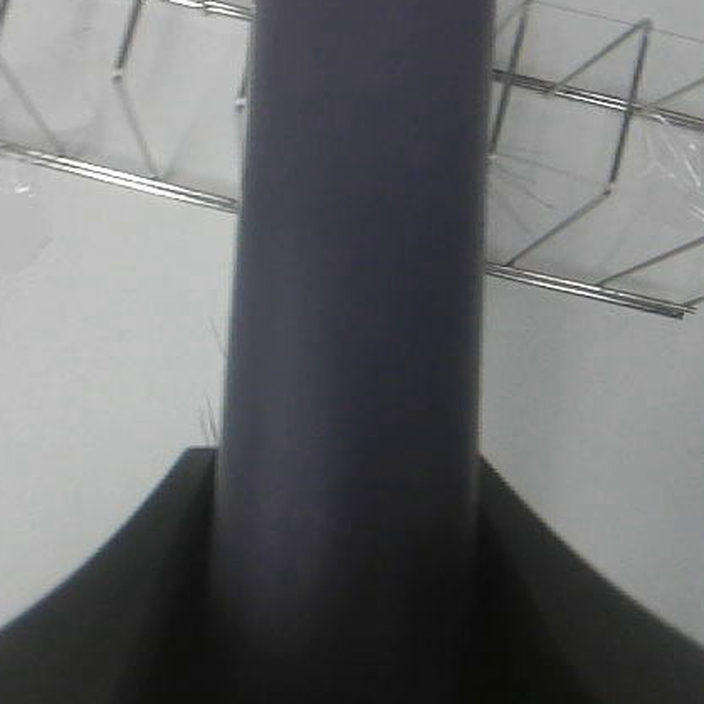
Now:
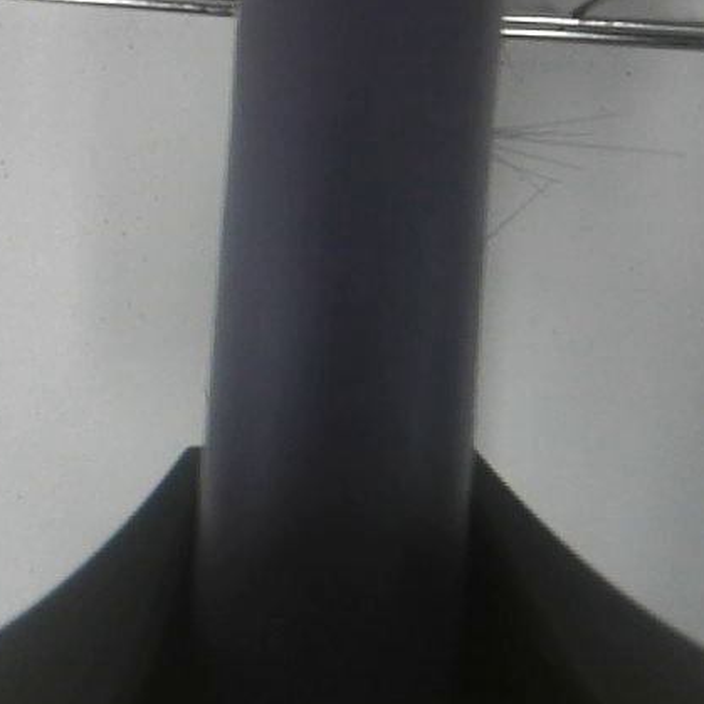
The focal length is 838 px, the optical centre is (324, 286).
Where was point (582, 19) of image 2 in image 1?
[601, 288]
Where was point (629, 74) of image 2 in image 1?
[625, 323]
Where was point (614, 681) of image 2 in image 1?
on the gripper
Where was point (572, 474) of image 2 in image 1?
hidden
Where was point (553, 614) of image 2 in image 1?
on the gripper
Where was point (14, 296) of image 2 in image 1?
hidden
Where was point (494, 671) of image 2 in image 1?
on the gripper
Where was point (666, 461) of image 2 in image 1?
[634, 568]
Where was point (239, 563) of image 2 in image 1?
moved
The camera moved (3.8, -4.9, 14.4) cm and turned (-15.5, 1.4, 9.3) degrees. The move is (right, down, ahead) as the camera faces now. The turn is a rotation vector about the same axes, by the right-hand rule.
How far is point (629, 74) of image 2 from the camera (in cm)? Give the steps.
Match in image 1: (625, 323)
Lens distortion: small
Without the rotation = (625, 323) rotated by (15.5, -1.4, -9.3) degrees = (595, 45)
Disparity in x = 595 - 629 = -34 px
Pixels from centre = 595 - 324 = 271 px
Depth = (focal length * move right - pixels from centre * move ahead) / disparity = (838 * 3.8 - 271 * 14.4) / (-34) = (3184.4 - 3902.4) / (-34) = -718 / (-34) = 21.1 cm
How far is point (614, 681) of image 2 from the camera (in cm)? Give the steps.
Match in image 1: it moves with the camera, so can't triangulate
Estimated depth ~ 6.5 cm
